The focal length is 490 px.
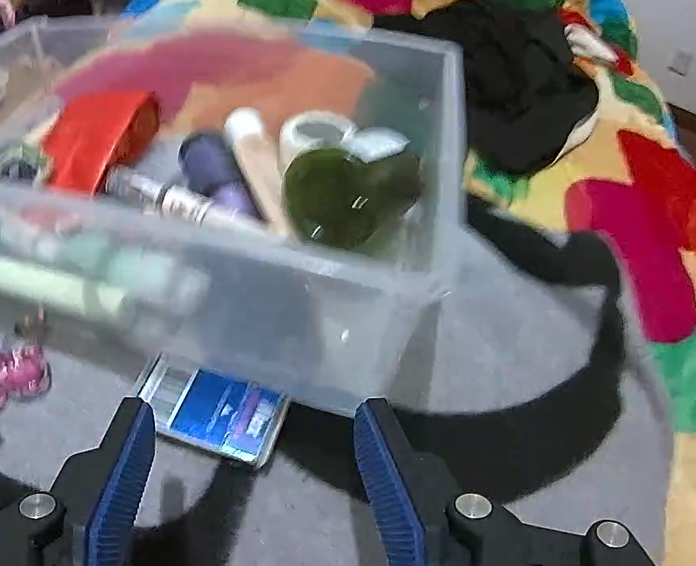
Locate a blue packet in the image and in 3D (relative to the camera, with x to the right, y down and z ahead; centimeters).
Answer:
(221, 412), at (-4.0, 4.2, 15.0)

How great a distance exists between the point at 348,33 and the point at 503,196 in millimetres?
305

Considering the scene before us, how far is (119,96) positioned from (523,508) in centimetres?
27.5

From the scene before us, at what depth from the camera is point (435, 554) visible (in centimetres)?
7.0

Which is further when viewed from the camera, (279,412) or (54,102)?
(54,102)

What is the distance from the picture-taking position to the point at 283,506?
0.140 m

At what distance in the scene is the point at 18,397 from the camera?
14.6 cm

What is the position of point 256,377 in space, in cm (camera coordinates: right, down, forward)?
(-2.9, 3.0, 15.5)

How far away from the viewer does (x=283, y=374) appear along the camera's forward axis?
0.492ft

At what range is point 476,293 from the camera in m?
0.202

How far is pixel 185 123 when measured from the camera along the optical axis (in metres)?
0.262

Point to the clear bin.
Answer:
(411,273)

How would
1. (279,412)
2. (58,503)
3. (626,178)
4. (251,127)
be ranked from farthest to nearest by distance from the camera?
(626,178)
(251,127)
(279,412)
(58,503)

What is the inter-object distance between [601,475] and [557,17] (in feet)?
2.349

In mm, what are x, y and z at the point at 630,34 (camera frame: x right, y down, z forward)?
(541, -440, 705)

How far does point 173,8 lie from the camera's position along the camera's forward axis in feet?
1.845

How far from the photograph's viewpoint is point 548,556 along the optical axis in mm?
71

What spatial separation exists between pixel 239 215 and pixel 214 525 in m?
0.114
